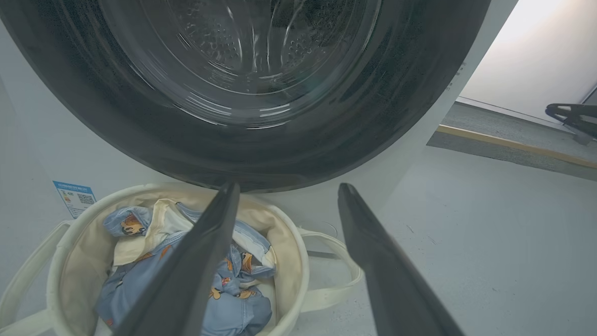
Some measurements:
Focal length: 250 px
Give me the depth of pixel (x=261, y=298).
33.7 cm

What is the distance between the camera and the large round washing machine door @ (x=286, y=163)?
34.7 cm

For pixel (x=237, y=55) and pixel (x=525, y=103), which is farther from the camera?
pixel (x=525, y=103)

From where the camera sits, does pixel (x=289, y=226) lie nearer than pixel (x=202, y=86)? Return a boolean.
false

